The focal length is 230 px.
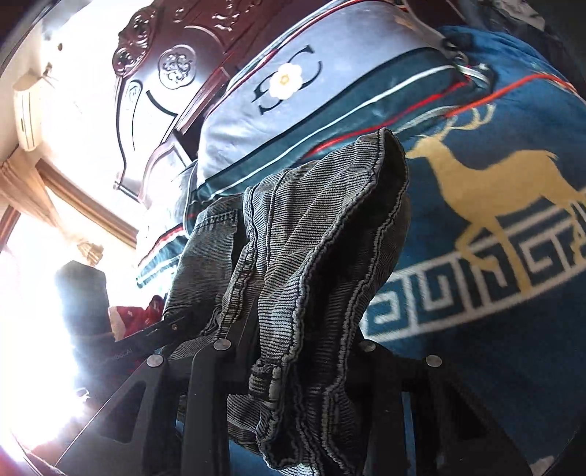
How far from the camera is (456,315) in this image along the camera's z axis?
132mm

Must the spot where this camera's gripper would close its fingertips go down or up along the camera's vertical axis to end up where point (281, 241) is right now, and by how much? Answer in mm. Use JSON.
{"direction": "up", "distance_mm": 38}

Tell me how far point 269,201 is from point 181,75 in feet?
2.972

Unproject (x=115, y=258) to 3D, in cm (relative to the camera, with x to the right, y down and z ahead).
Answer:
(-173.3, 14.0, 171.0)

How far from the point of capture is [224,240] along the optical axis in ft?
0.623

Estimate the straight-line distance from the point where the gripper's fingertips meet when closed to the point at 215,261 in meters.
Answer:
0.092

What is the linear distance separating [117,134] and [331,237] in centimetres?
138.3

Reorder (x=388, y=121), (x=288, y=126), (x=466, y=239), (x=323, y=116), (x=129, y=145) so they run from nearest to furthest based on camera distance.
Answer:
(x=466, y=239), (x=388, y=121), (x=323, y=116), (x=288, y=126), (x=129, y=145)

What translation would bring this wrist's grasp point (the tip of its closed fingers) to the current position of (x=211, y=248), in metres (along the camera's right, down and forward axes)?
(-0.073, -0.033, 0.063)

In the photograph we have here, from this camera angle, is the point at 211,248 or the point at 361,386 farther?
the point at 211,248

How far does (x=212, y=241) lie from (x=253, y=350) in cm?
13.3

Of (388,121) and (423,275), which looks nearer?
(423,275)

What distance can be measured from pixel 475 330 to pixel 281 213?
6.38 inches

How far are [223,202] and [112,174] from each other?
157.8 cm

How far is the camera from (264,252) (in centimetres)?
12.7

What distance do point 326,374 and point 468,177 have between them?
218 millimetres

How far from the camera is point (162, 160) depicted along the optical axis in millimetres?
873

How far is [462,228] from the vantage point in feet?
0.516

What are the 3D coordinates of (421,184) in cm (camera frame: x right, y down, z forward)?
(13.9, -6.4, 20.6)

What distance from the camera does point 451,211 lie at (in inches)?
6.72

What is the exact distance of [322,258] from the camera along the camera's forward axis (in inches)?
3.21

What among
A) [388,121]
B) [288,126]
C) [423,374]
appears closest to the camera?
[423,374]

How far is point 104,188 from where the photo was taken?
4.231 feet

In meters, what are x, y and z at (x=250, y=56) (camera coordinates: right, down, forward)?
(-0.117, -0.532, 0.465)

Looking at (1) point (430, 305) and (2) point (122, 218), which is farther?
(2) point (122, 218)

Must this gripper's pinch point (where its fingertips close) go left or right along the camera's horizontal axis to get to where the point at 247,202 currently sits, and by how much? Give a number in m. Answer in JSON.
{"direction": "left", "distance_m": 0.033}

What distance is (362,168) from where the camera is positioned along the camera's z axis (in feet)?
0.313
